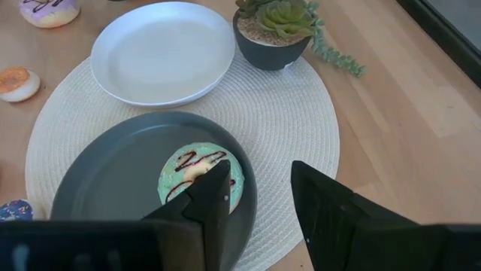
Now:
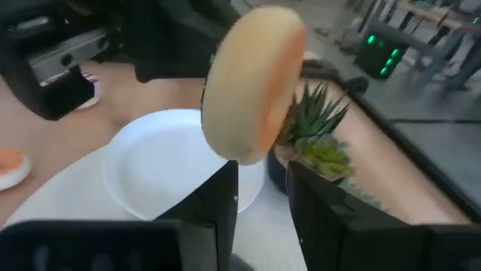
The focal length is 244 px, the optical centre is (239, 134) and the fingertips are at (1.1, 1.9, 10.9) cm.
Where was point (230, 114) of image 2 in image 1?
out of view
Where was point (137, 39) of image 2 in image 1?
out of view
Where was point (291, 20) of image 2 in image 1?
out of view
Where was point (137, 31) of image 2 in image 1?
out of view
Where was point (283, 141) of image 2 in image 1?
[246, 14]
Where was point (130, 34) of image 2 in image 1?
out of view
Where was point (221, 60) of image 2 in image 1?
out of view
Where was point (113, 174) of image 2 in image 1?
[104, 76]
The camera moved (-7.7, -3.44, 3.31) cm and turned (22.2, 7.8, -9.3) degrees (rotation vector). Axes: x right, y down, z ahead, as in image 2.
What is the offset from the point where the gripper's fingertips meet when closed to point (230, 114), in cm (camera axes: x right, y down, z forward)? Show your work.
Match in image 1: out of view, so can't triangulate
Depth ≈ 9.9 cm
Right of the camera = (x - centre x) × depth / focal length = (230 - 239) × 9.9 / 244 = -0.4 cm
Down from the camera = (y - centre y) × depth / focal length = (114 - 134) × 9.9 / 244 = -0.8 cm
From the fingertips = (right, down, depth) - fingertips = (-0.4, -0.8, 9.9) - (1.1, 1.9, 10.9) = (-1.5, -2.7, -1.0) cm
Between the fingers? no
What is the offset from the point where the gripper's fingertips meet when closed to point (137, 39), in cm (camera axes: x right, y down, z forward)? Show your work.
Match in image 1: out of view, so can't triangulate
Depth ≈ 12.7 cm
Right of the camera = (x - centre x) × depth / focal length = (137 - 239) × 12.7 / 244 = -5.3 cm
Down from the camera = (y - centre y) × depth / focal length = (39 - 134) × 12.7 / 244 = -4.9 cm
From the fingertips = (right, down, depth) - fingertips = (-5.3, -4.9, 12.7) - (1.1, 1.9, 10.9) = (-6.4, -6.8, 1.8) cm
Between the fingers? no
